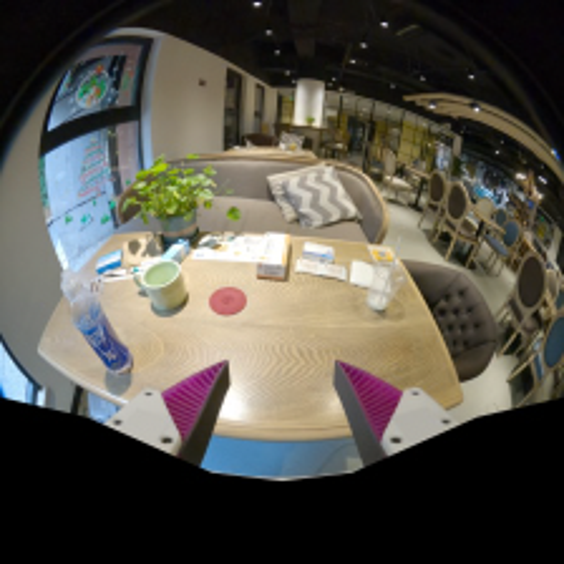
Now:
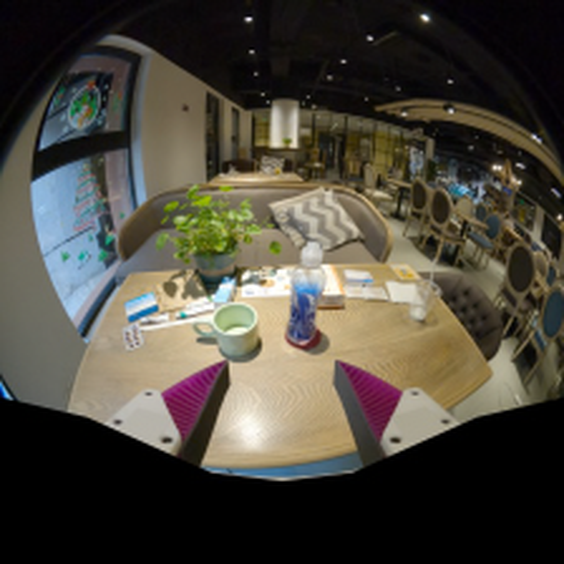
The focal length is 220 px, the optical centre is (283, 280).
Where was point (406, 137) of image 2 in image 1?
[434, 130]
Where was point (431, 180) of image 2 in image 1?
[456, 176]
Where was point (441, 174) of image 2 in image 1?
[467, 174]
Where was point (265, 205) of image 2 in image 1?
[263, 177]
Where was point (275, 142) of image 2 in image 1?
[299, 120]
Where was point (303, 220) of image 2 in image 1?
[297, 194]
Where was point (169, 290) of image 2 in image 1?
[133, 248]
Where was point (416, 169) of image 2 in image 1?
[443, 165]
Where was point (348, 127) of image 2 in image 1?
[375, 113]
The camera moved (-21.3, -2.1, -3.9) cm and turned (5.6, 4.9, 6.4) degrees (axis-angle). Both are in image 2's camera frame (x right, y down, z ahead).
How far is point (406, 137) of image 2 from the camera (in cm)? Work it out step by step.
Match in image 1: (434, 130)
Lens distortion: too large to triangulate
Depth: about 491.2 cm
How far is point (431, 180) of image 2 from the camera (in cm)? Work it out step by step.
Match in image 1: (456, 176)
Lens distortion: too large to triangulate
Depth: about 504.4 cm
